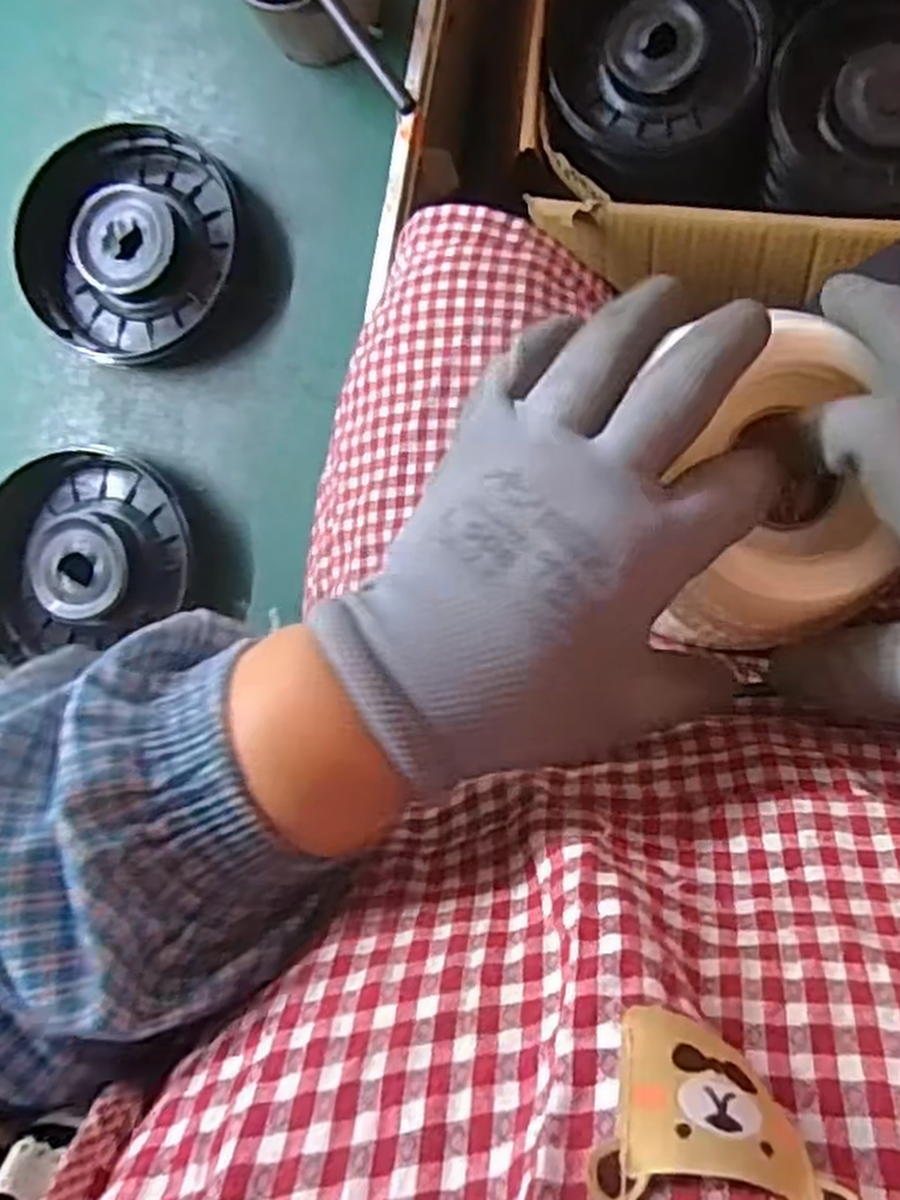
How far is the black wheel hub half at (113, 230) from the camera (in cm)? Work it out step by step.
Endpoints: (127, 122), (127, 367)
Physical size: about 14.2 cm
Apparent size = 367 - 122 = 245 px
Focal length: about 860 px
Distance from the camera = focal length * physical size / apparent size = 860 * 14.2 / 245 = 49.8 cm
